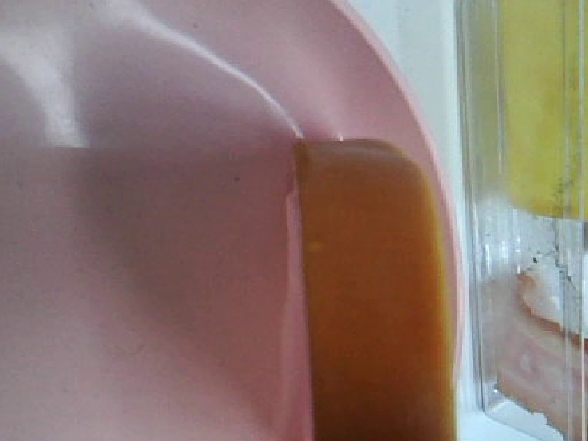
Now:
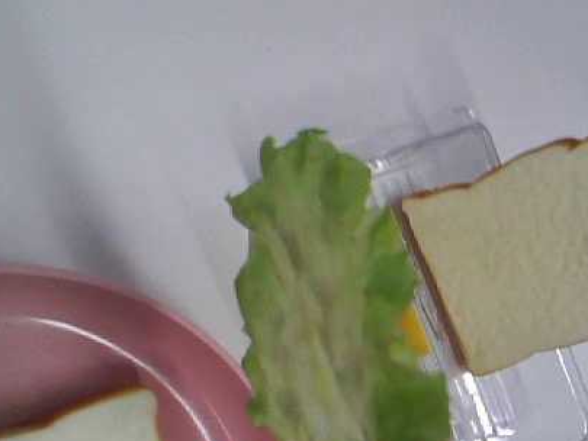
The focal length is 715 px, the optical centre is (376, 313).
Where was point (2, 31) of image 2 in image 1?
out of view
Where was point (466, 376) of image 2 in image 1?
[587, 259]
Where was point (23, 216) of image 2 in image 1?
out of view
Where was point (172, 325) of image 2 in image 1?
[388, 88]
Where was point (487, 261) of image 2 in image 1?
out of view
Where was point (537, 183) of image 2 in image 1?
out of view
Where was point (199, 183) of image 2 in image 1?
out of view
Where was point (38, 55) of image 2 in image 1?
out of view
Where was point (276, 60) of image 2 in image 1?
out of view
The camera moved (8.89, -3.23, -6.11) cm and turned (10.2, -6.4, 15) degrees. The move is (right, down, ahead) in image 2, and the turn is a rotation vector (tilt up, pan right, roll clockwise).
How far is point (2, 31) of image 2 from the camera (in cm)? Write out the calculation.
Same point in image 1: out of view, so can't triangulate
Estimated depth ≈ 27.6 cm
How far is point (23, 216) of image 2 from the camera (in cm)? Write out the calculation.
Same point in image 1: out of view, so can't triangulate
Estimated depth ≈ 26.9 cm
